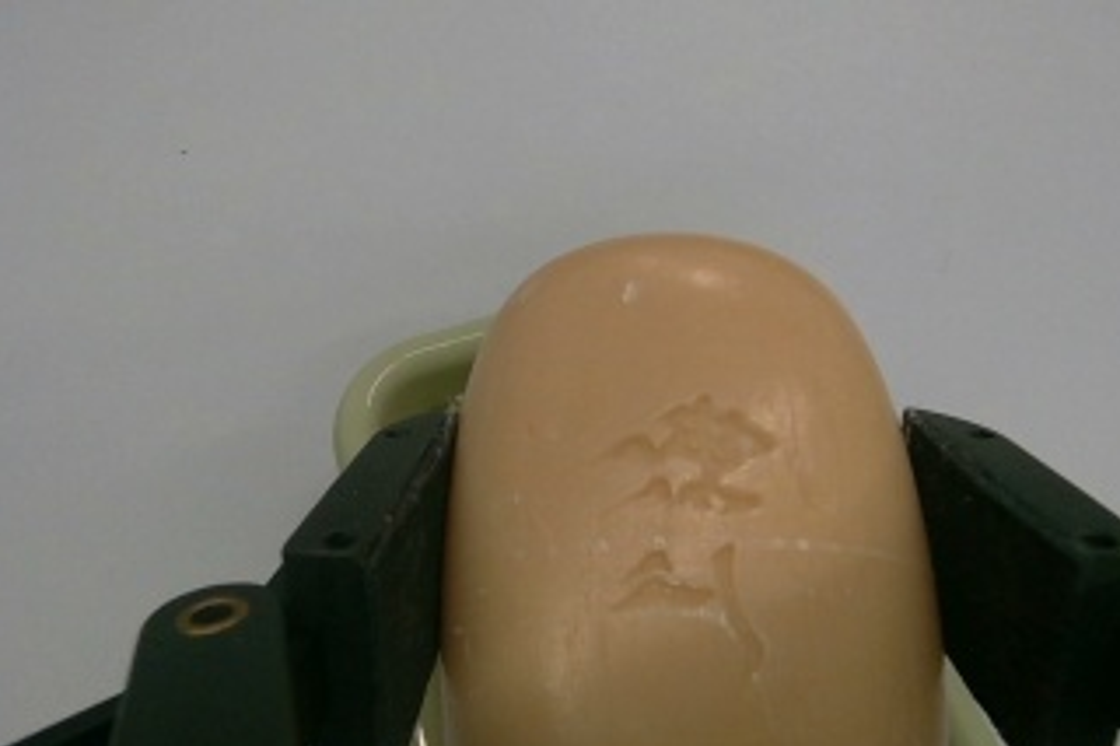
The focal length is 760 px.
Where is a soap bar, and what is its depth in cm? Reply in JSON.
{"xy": [694, 656], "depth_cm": 7.1}
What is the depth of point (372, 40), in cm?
24.2
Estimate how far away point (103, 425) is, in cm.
17.4
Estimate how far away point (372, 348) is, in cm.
18.6
